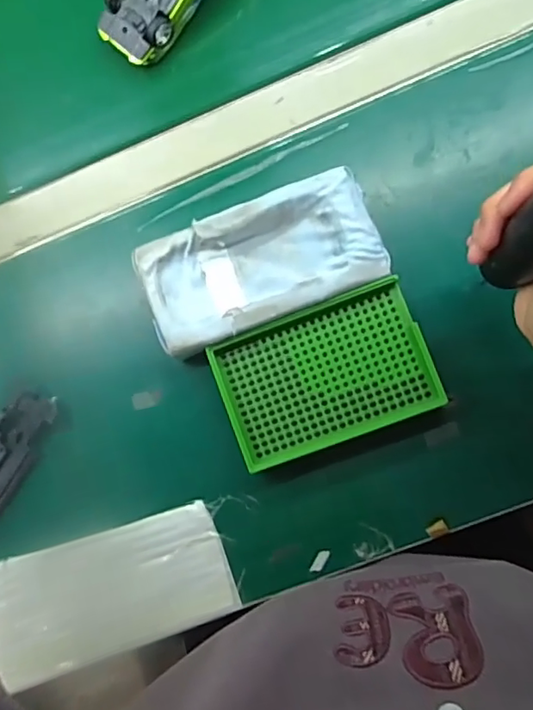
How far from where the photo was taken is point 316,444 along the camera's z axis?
0.376 meters

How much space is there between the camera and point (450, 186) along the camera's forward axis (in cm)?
39.3

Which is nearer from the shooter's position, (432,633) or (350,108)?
(432,633)

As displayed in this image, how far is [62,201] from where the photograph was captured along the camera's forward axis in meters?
0.412

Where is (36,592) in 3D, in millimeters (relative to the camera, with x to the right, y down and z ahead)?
(-167, 172, 400)

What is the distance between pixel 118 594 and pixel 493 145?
414 millimetres

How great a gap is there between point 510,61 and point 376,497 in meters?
0.320

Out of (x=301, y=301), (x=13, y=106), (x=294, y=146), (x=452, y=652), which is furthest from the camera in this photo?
(x=13, y=106)

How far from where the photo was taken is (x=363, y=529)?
38.4 cm

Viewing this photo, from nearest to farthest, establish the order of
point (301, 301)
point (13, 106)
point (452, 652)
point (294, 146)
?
point (452, 652) < point (301, 301) < point (294, 146) < point (13, 106)

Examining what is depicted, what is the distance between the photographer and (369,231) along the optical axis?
0.365 m

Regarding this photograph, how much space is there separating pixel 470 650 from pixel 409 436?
5.91 inches

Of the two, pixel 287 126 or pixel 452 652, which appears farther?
pixel 287 126

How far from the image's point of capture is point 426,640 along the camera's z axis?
266 mm

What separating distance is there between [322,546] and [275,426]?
8.9 centimetres

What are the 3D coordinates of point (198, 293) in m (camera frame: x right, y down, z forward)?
(-0.047, -0.042, 0.380)

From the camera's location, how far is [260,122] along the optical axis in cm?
40.3

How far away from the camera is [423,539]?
0.379 metres

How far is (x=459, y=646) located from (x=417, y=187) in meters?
0.286

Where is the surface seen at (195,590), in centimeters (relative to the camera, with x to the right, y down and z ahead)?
(-5.0, 16.5, 38.9)

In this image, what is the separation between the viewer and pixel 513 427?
376 millimetres

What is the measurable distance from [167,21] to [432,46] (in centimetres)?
19.4

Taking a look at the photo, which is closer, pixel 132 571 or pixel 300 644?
pixel 300 644
